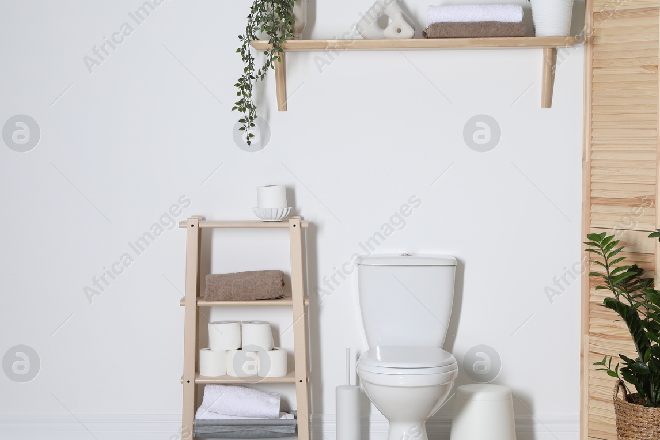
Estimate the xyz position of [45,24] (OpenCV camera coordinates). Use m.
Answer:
(-1.05, -0.72, 2.85)

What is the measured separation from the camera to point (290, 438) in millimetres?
2805

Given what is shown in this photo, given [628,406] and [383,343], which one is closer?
[628,406]

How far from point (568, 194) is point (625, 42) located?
22.4 inches

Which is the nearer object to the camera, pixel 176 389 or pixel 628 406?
pixel 628 406

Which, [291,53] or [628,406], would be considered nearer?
[628,406]

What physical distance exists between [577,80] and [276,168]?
1.16 m

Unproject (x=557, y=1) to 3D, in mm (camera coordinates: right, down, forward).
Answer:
(782, -752, 2573)

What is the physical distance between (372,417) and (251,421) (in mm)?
466

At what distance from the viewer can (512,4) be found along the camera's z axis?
103 inches

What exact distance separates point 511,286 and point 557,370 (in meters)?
0.37

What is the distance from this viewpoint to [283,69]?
9.09 feet

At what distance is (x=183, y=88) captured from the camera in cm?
283

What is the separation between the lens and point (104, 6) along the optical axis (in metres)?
2.83

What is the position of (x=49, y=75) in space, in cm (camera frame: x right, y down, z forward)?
(-103, -53, 285)

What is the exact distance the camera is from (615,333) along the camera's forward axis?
8.61 feet

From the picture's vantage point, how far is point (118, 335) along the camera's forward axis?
288 centimetres

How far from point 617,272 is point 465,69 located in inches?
36.2

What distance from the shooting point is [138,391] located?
2.88m

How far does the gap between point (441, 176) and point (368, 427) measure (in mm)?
992

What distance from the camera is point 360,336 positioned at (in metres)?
2.83
